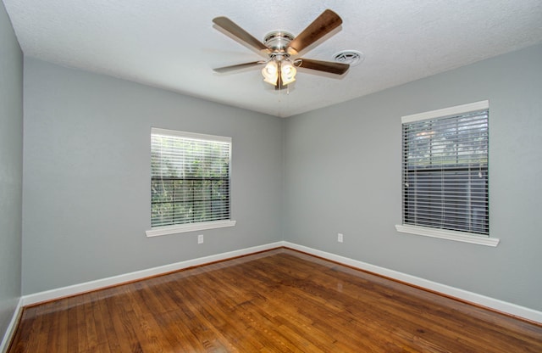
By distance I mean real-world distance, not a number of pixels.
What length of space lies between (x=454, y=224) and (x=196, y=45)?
330 cm

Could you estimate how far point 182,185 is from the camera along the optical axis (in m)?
3.71

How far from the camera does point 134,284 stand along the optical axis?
10.3ft

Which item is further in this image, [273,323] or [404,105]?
[404,105]

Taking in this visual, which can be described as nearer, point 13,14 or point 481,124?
point 13,14

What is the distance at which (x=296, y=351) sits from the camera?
1.91 meters

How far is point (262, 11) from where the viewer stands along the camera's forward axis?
186cm

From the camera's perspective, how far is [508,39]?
7.34ft

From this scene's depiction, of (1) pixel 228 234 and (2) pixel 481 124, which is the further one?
(1) pixel 228 234

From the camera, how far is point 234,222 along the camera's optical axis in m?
4.20

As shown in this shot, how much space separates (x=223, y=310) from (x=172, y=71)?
8.70 ft

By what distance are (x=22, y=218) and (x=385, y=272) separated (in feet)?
13.8

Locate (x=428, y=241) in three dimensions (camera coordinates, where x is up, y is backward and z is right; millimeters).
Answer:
(-773, -3016, 1874)

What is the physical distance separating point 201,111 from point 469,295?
406 cm

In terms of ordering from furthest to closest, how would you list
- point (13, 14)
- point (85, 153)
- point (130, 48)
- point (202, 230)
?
point (202, 230) > point (85, 153) > point (130, 48) > point (13, 14)

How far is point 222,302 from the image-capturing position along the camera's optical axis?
2676mm

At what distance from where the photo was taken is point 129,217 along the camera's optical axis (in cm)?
320

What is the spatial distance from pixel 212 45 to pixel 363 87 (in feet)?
6.74

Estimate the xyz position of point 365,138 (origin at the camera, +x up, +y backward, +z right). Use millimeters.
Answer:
(547, -3666, 1369)

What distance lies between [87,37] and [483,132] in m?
3.96

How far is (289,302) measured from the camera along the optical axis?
8.79 ft

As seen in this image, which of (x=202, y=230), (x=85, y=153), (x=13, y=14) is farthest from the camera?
(x=202, y=230)

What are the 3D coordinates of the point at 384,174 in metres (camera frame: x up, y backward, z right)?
(0.03, -3.44, 1.54)
